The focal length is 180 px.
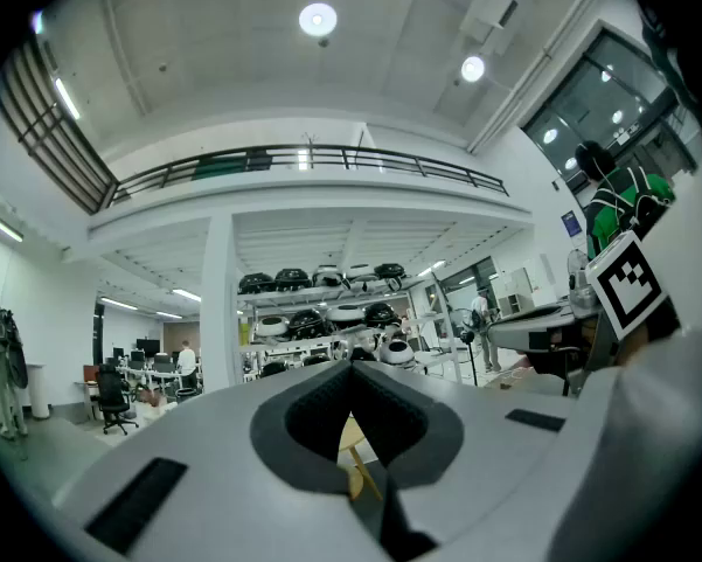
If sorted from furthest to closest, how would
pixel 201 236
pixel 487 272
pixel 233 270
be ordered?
pixel 487 272 → pixel 201 236 → pixel 233 270

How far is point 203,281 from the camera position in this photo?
3.950 feet

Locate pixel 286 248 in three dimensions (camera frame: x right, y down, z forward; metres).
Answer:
(-1.039, -0.527, 2.721)

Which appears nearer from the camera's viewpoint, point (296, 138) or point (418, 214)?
point (418, 214)

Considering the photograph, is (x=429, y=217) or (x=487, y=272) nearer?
(x=429, y=217)

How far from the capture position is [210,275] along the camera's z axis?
48.46 inches

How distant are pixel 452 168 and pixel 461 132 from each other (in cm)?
185.7

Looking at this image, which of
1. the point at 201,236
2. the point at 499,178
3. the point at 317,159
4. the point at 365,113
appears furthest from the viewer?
the point at 499,178

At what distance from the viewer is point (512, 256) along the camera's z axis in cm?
332.5

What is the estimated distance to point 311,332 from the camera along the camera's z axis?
4.529 feet

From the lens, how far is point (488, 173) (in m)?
3.377

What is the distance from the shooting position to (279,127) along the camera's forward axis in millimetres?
2606

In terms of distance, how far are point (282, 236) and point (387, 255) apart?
2226 mm

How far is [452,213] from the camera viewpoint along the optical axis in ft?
6.962

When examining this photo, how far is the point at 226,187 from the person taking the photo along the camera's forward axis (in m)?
1.399

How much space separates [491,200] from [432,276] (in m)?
2.031

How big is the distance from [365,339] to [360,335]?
49 millimetres

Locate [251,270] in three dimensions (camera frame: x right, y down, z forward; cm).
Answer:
(-192.7, -19.5, 315.1)

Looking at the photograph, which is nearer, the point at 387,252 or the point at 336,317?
the point at 336,317

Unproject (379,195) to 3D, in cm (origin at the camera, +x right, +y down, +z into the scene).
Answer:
(31.8, -96.0, 184.9)

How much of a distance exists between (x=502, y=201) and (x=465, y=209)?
3.768ft

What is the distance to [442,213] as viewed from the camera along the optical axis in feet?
6.842

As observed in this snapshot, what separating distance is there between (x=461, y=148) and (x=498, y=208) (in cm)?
257.1
